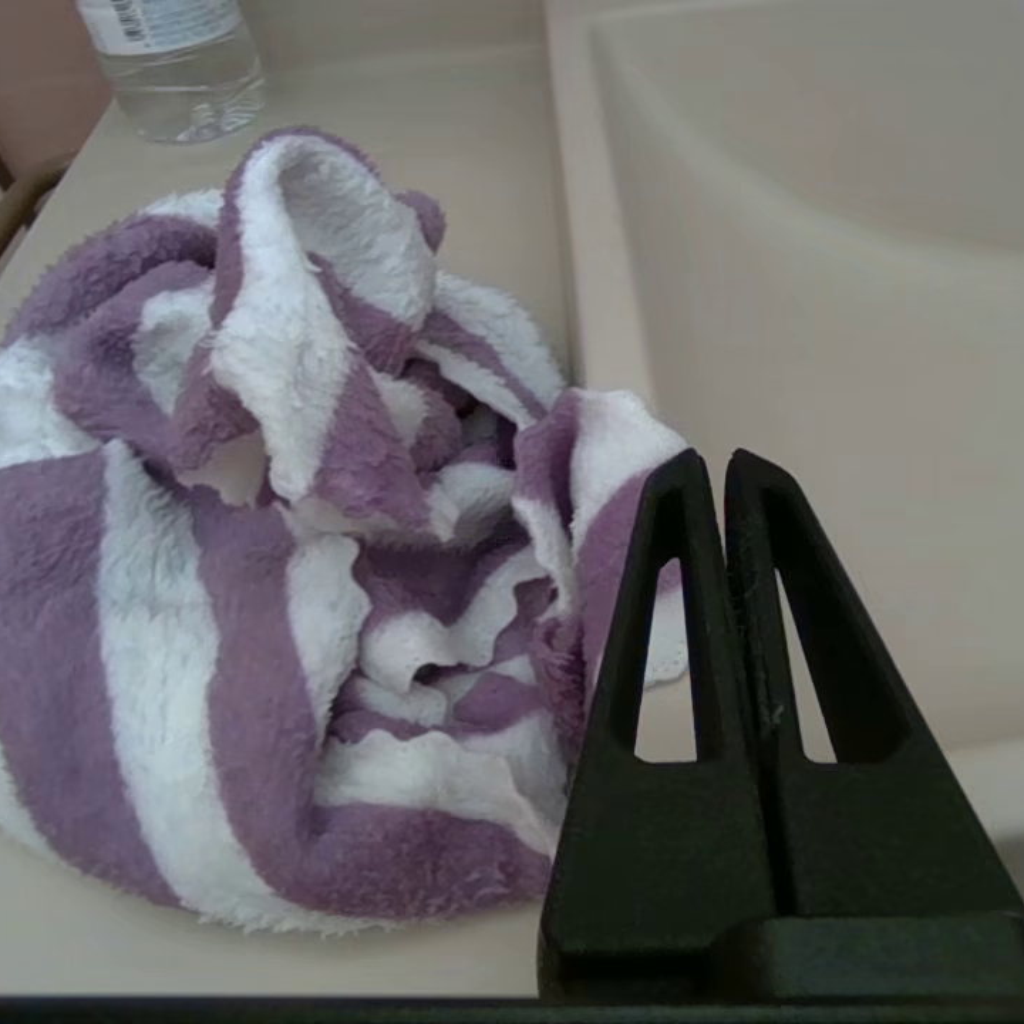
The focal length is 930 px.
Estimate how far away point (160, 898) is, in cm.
17.5
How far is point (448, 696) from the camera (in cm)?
19.0
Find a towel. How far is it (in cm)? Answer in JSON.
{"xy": [263, 569], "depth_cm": 19.8}
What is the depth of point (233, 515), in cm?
21.5
